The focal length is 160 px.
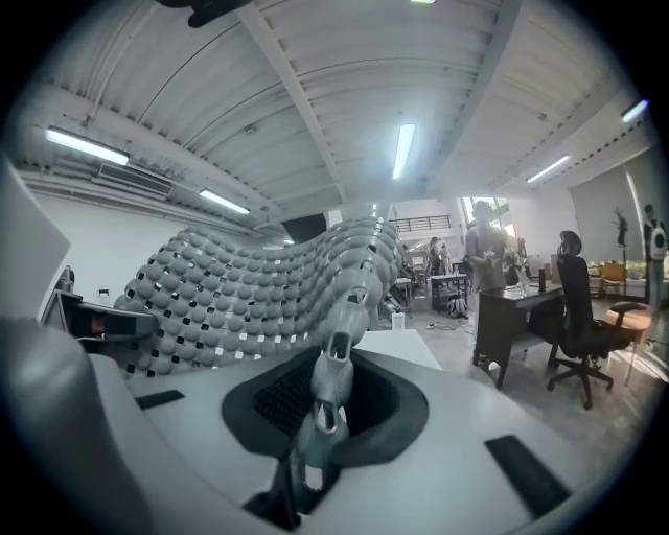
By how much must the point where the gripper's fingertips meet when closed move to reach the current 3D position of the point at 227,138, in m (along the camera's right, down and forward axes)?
(-1.295, -1.669, 1.284)

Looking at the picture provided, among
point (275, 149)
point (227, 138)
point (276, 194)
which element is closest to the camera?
point (227, 138)

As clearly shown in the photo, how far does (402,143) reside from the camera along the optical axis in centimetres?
150.2

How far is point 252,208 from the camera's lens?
323.6 cm

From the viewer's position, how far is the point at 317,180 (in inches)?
107.12

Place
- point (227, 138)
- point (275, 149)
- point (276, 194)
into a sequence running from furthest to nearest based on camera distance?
point (276, 194) → point (275, 149) → point (227, 138)

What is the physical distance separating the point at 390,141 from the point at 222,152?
2329 mm

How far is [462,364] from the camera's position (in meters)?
1.17

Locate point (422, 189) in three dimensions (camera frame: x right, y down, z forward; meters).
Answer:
(2.005, -1.781, 3.028)

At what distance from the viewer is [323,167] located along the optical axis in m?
2.37

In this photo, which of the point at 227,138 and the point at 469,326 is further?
the point at 469,326

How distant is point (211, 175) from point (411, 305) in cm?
449.0

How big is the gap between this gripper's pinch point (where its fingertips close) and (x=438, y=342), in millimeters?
2292

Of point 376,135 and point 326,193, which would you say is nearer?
point 376,135

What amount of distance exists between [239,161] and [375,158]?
6.844 ft

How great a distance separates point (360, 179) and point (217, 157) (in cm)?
241.9

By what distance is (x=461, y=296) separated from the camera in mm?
2678

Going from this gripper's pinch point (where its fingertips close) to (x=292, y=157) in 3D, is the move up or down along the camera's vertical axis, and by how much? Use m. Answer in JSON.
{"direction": "up", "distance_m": 1.720}

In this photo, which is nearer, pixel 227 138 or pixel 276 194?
pixel 227 138

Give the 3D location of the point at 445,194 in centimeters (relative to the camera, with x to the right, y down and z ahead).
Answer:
(254.2, -168.0, 291.9)

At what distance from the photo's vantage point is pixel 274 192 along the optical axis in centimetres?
295.1

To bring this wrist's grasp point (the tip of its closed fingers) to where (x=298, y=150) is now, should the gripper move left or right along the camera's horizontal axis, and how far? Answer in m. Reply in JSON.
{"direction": "left", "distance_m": 0.484}

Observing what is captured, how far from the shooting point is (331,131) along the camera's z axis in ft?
5.26

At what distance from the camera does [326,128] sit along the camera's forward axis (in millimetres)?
1545

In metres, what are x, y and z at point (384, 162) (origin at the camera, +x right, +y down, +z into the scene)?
(0.856, -1.790, 2.279)

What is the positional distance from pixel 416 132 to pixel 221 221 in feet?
13.35

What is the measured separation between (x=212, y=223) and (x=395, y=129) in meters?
3.82
